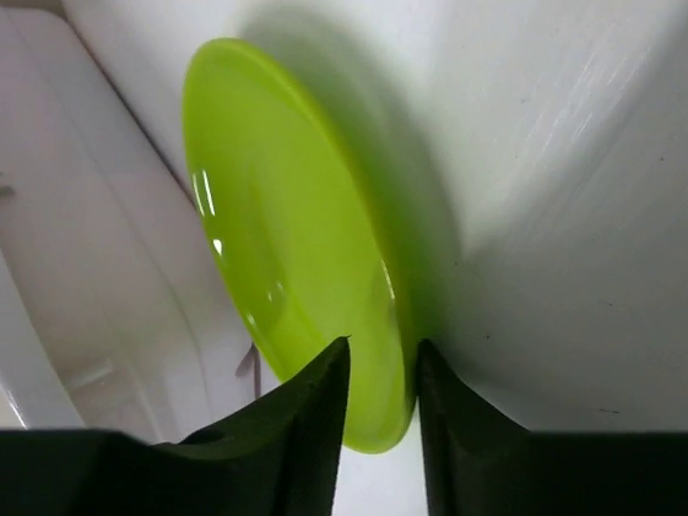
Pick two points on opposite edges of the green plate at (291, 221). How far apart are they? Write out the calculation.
Real size ≈ 14.4 cm
Opposite edges: (226, 39), (375, 451)
Size in pixels = sqrt((375 - 226)^2 + (451 - 39)^2) = 438 px
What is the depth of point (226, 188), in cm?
20.5
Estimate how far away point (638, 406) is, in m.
0.095
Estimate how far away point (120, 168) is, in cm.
28.1
